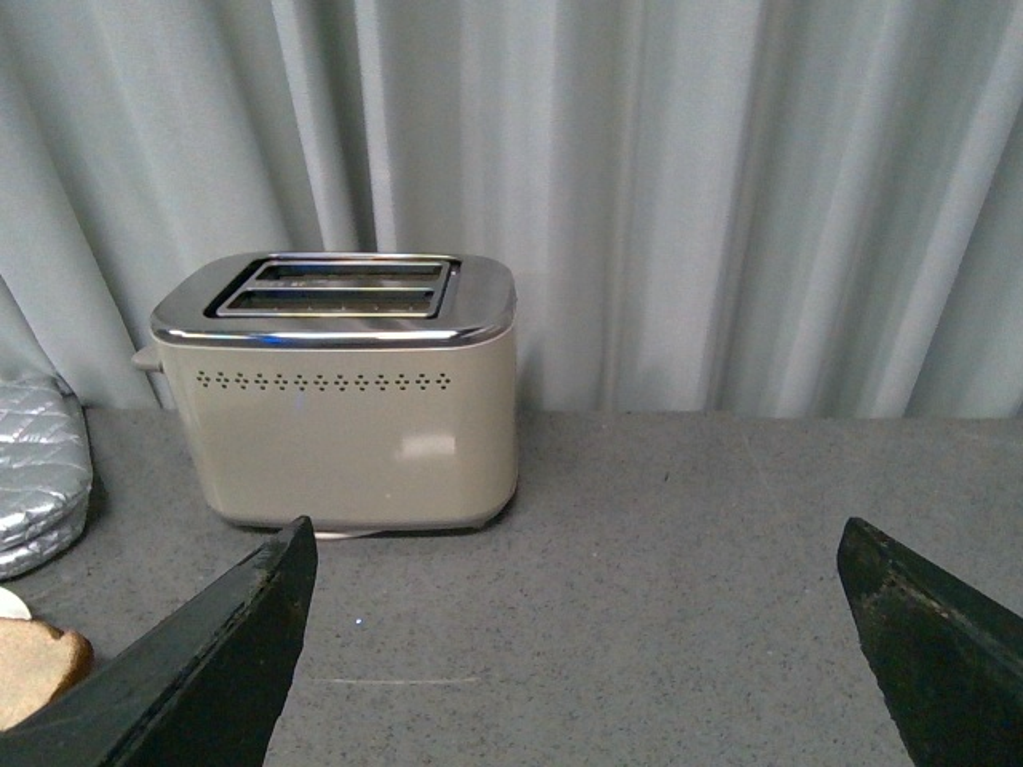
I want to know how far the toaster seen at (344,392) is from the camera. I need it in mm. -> 423 mm
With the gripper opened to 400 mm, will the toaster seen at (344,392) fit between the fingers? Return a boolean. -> True
